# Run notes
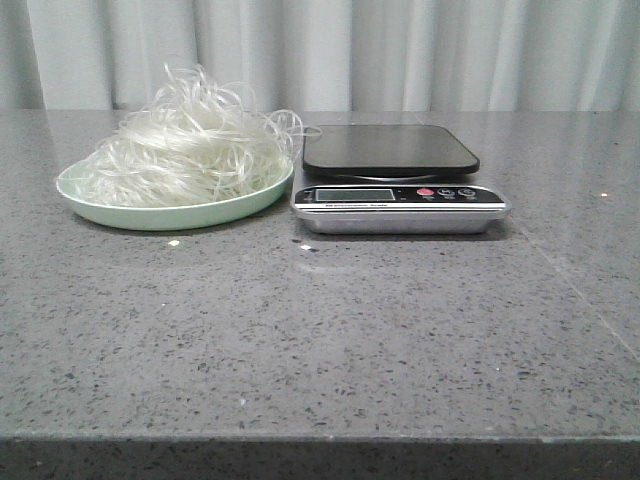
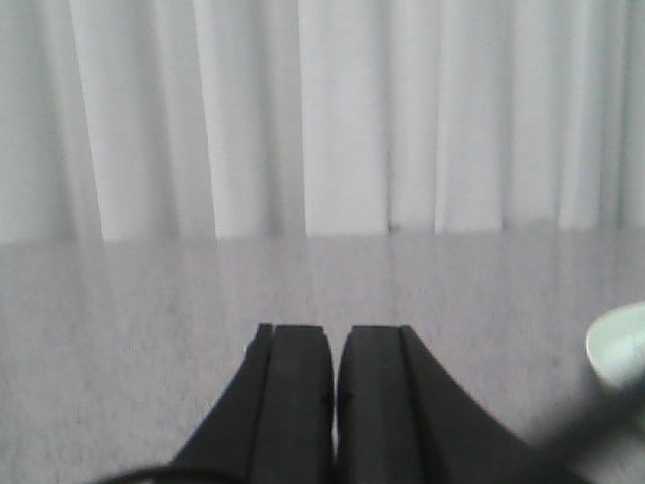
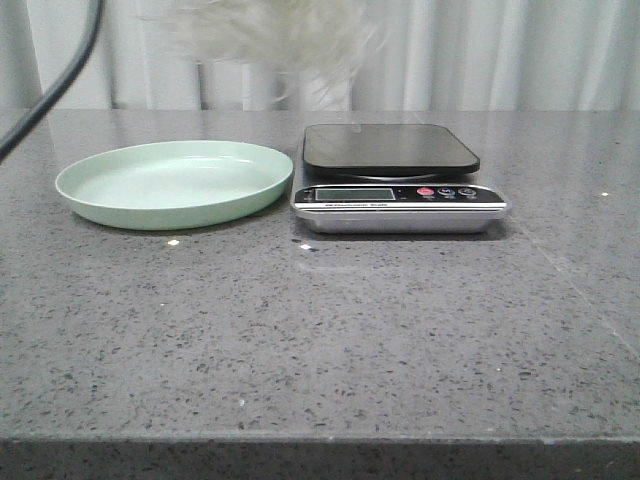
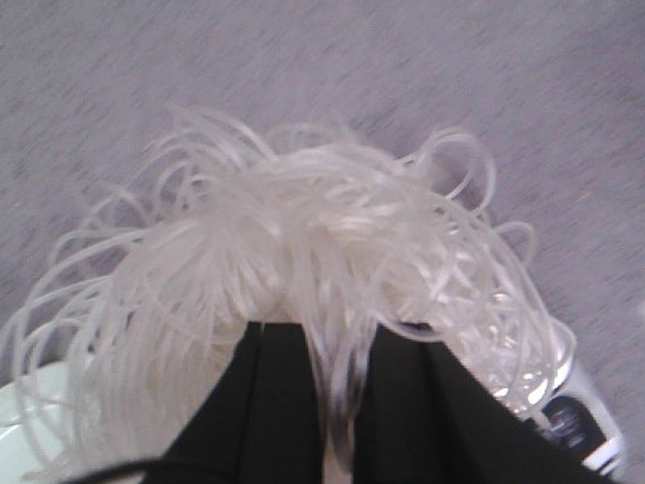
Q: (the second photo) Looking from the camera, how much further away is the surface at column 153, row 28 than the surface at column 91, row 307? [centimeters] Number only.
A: 18.1
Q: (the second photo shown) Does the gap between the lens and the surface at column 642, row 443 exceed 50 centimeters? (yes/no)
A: no
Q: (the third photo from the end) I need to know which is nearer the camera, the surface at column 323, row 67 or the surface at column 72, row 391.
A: surface at column 72, row 391
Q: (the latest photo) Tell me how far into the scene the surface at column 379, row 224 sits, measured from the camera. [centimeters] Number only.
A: 14.2
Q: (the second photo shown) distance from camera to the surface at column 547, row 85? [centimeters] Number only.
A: 67.4
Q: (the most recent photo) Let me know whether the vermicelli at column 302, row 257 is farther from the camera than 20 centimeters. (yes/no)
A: no
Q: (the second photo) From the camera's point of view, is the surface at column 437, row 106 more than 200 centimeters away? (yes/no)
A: no
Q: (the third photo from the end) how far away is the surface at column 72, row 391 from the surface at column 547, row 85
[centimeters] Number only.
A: 58.2
